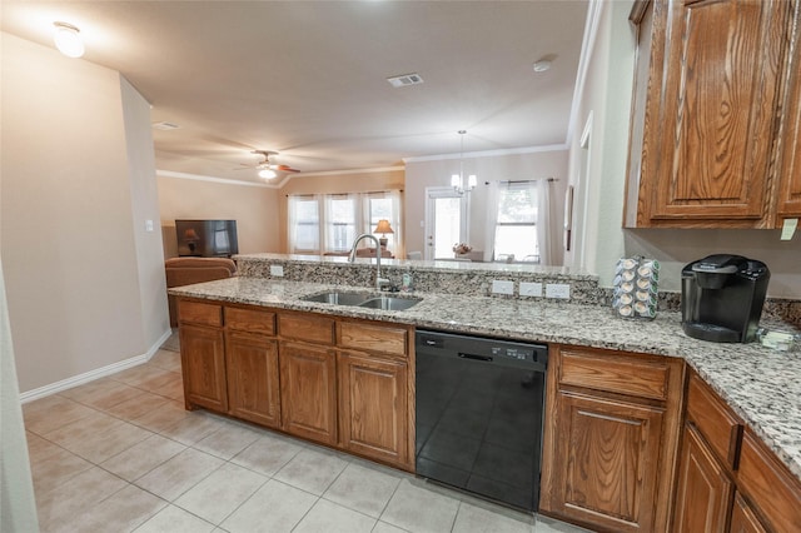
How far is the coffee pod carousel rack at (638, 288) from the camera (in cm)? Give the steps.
Edge pixels: (635, 256), (635, 318)
Actual span: about 29.1 cm
Apparent span = 318 - 256 = 62 px
Focal length: about 340 px
Distance = focal length * actual span / apparent span = 340 * 29.1 / 62 = 159.6 cm
